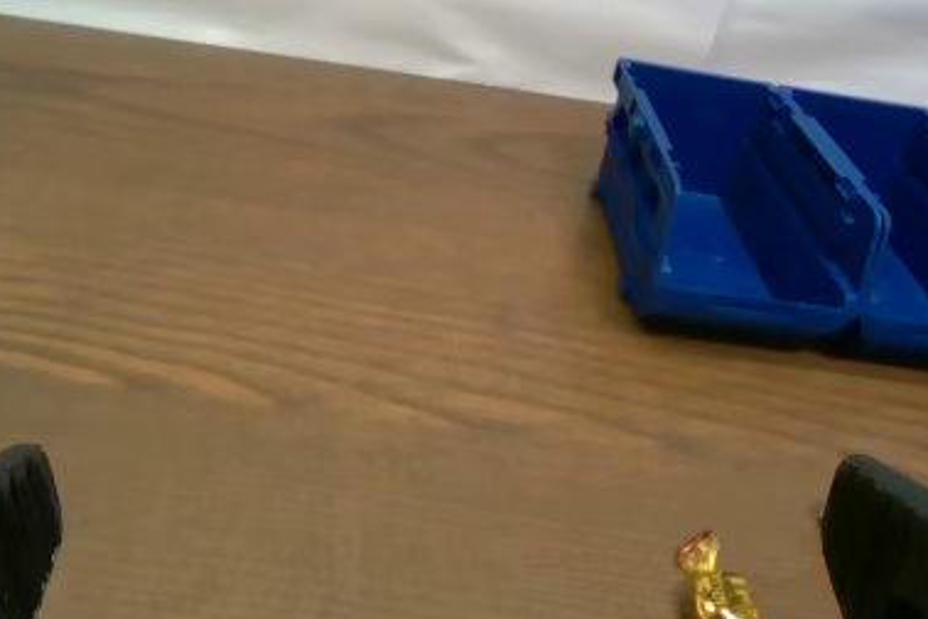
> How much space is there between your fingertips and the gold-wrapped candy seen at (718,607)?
About 21.2 cm
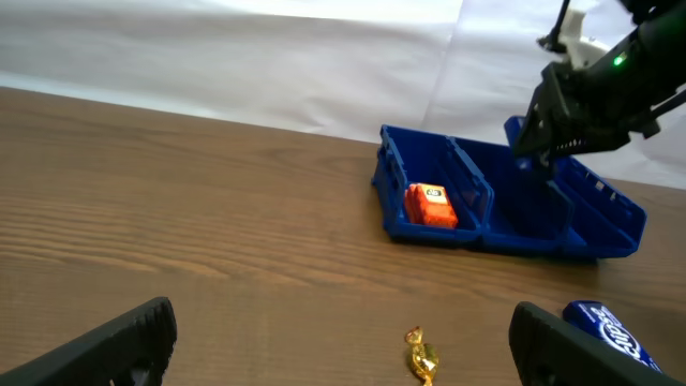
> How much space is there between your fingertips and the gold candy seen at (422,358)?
About 20.6 cm
